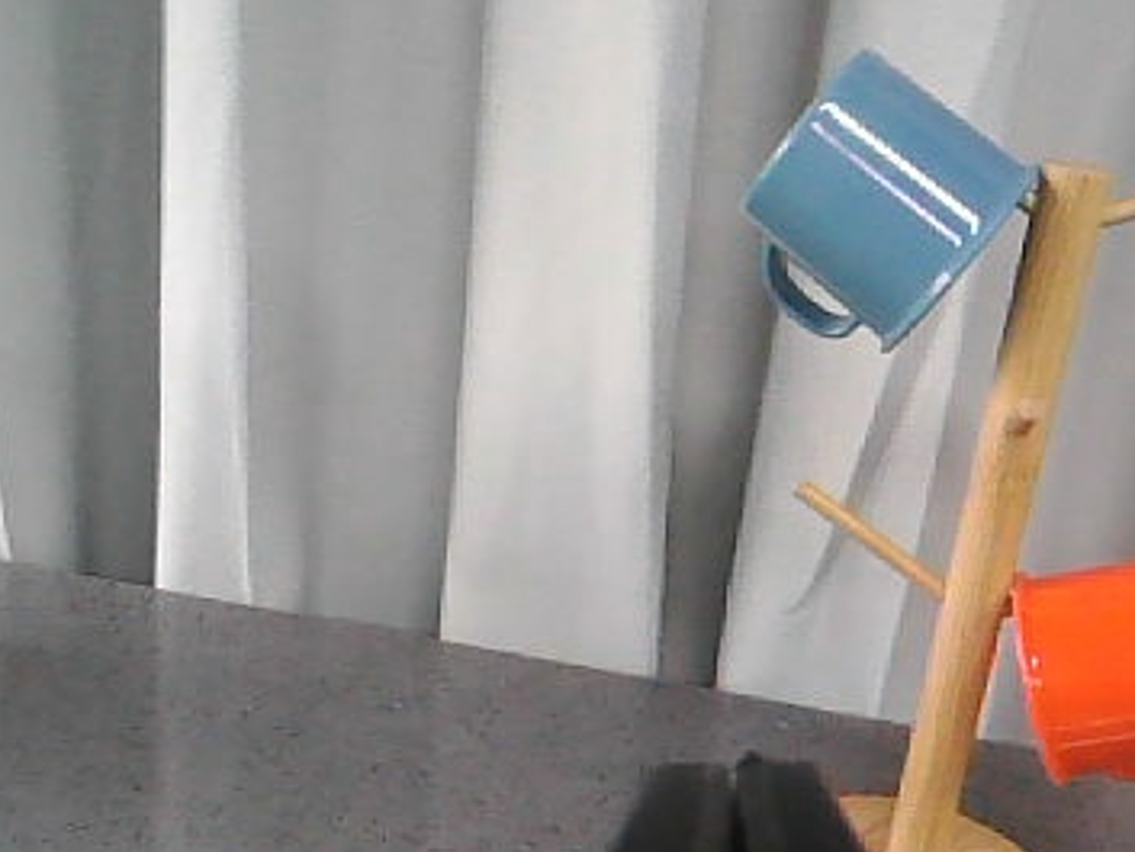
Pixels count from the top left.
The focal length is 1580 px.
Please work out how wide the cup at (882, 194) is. My estimate is 7 centimeters.
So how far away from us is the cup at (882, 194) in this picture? Depth: 47 centimeters.
